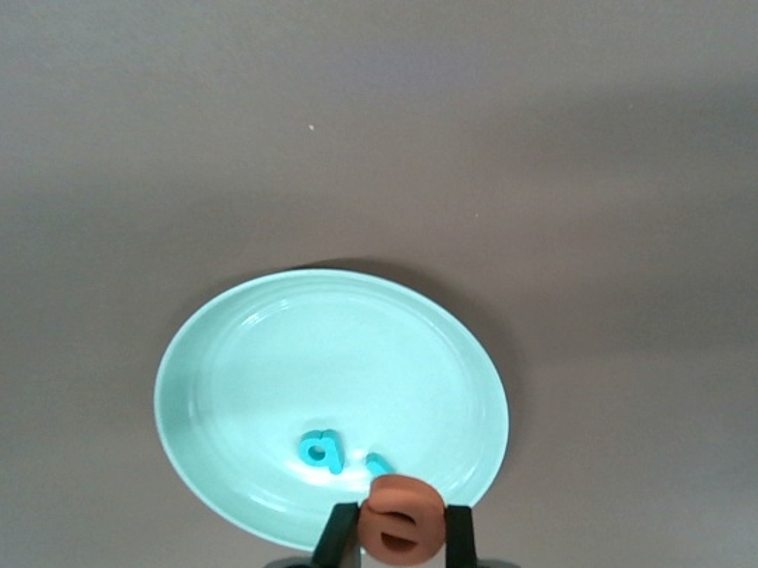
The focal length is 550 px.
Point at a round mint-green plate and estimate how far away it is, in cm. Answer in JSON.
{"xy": [298, 352], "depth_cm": 30.7}
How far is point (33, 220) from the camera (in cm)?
27.4
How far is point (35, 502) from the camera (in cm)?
36.8
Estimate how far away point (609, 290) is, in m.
0.295
